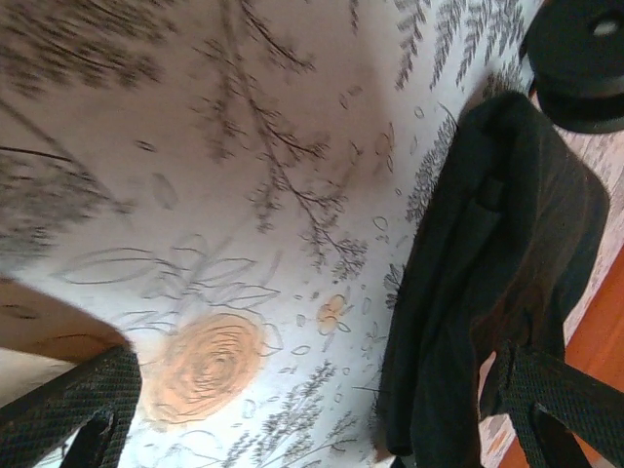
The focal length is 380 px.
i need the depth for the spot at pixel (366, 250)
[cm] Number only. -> 15.0
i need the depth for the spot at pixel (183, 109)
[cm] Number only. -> 8.3
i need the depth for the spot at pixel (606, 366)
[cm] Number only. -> 66.7
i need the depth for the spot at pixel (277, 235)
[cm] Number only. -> 11.5
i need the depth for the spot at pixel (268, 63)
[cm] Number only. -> 9.3
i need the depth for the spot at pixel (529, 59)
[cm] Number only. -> 17.0
